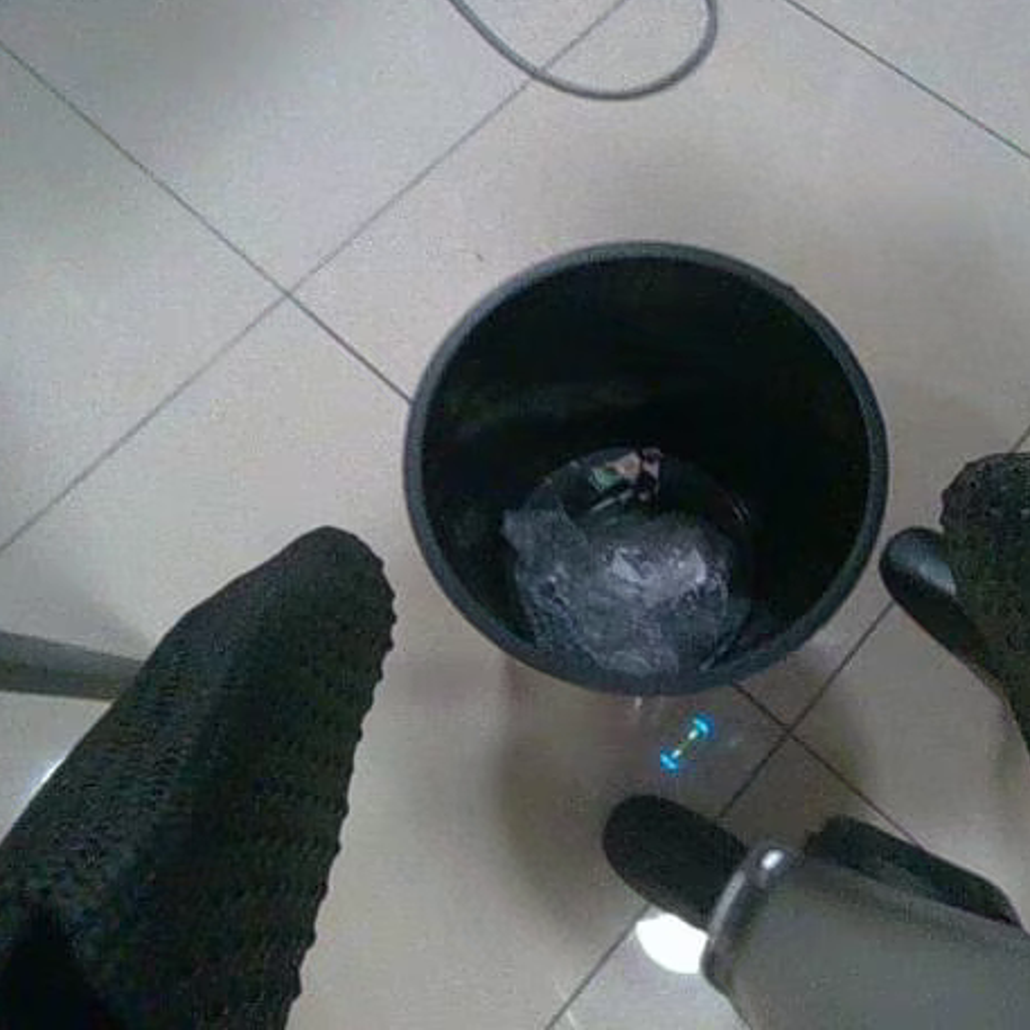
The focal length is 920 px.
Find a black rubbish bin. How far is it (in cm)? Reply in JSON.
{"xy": [625, 382], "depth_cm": 62.8}
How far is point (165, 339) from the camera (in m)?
0.766
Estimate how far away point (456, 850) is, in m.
0.630
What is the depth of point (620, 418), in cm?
67.4
